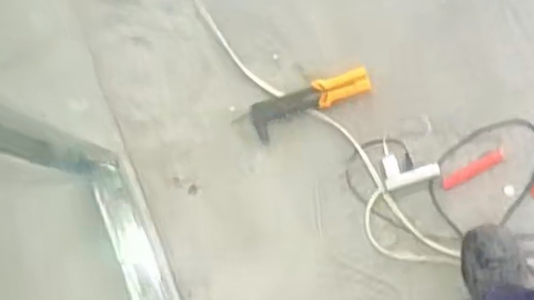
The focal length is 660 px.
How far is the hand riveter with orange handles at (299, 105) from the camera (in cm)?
137.1
